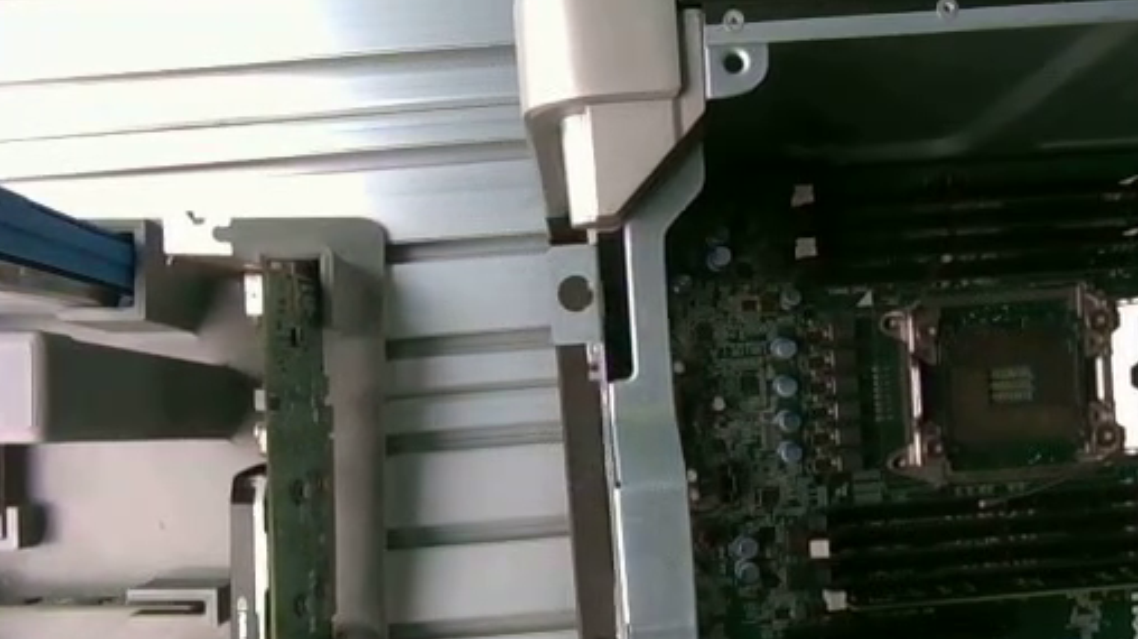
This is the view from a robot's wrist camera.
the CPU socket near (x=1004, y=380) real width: 8.4 centimetres
